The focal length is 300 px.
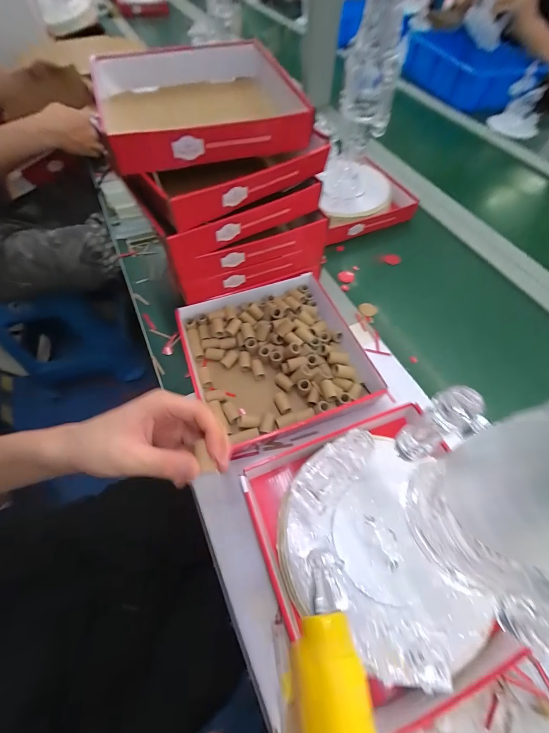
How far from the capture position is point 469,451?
0.160 metres

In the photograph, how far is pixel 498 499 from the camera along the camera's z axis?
152 millimetres

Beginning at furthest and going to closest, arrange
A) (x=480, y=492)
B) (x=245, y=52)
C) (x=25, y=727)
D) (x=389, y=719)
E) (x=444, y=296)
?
(x=444, y=296)
(x=245, y=52)
(x=25, y=727)
(x=389, y=719)
(x=480, y=492)

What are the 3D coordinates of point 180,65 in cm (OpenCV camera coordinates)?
(-14.0, -44.7, 43.9)

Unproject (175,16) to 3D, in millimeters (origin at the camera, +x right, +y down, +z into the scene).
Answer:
(-452, -1593, 1345)

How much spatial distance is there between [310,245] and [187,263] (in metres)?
0.188

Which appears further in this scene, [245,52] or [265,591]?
[245,52]

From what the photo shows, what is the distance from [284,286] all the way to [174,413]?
0.308m

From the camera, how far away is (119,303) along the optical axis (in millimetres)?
1262

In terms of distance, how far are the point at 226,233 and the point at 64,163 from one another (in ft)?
2.222

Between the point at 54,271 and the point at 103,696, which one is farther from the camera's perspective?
the point at 54,271

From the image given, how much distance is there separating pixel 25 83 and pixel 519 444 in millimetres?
1315

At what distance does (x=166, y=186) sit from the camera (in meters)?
0.357

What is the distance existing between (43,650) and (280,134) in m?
0.628

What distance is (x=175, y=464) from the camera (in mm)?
232

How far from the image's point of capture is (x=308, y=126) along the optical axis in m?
0.356

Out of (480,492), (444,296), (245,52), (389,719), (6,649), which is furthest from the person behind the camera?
(444,296)

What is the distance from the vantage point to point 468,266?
601mm

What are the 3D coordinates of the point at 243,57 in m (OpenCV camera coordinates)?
(-0.047, -0.462, 0.442)

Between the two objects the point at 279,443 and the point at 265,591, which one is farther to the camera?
the point at 279,443

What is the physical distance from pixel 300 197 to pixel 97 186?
56.7 centimetres

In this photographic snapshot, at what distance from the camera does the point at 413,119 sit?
2.510 feet

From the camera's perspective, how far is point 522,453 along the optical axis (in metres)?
0.146
